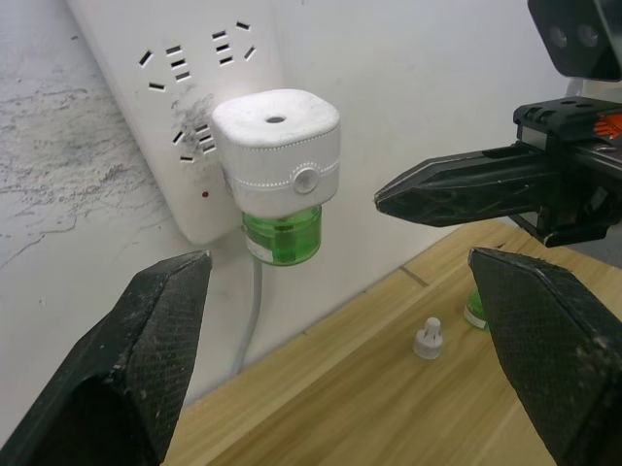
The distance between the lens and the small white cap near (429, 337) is 357mm.
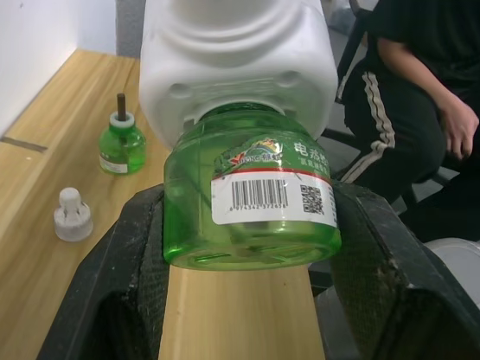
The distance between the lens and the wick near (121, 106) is 286mm.
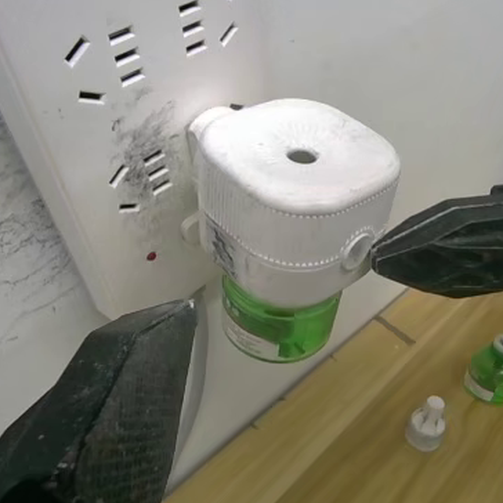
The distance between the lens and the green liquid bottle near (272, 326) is 172mm.
